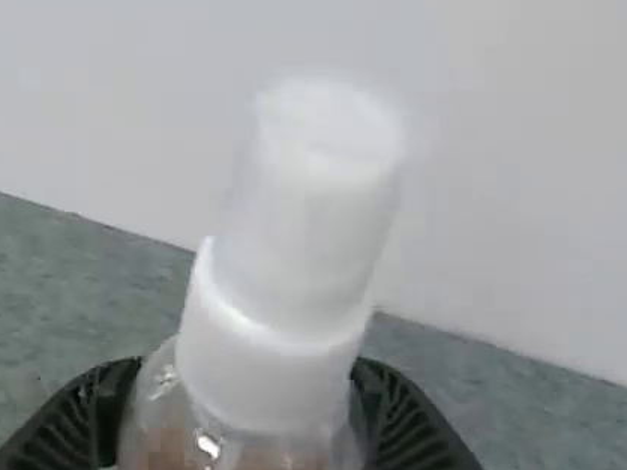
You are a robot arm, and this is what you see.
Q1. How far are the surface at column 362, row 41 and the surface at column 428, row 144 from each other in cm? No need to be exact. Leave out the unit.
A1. 9

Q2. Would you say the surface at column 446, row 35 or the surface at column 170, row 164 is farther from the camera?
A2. surface at column 170, row 164

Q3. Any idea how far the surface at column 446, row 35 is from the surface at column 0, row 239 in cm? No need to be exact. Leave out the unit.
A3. 37

